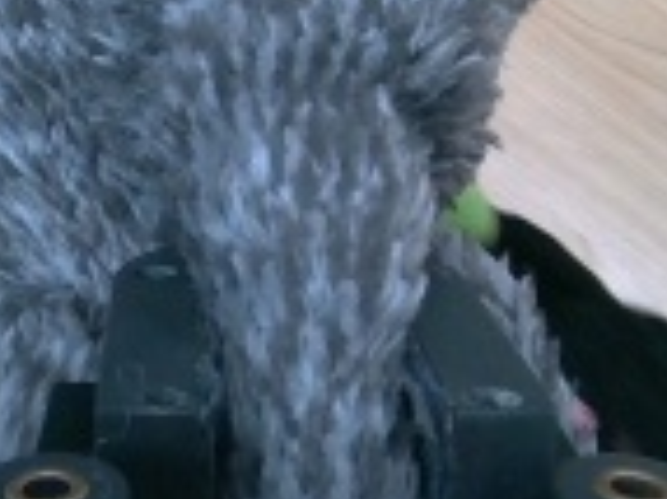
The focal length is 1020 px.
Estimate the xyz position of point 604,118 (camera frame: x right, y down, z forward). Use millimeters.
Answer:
(69, -34, 276)

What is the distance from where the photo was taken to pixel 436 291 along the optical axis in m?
0.093

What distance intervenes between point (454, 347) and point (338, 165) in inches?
0.70

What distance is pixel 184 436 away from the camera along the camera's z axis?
7.4cm

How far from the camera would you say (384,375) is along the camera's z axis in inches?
3.20

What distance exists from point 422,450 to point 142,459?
0.072 feet

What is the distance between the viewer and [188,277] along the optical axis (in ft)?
0.300

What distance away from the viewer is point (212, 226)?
0.281ft

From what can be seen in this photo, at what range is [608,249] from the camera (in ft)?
0.855

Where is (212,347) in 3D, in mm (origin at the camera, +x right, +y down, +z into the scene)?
(-10, 8, 84)

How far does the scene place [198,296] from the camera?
88 millimetres

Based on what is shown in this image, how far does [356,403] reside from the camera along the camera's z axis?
7.9cm

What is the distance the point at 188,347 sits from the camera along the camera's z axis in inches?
3.25

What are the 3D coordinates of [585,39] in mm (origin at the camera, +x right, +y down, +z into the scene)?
(67, -57, 286)
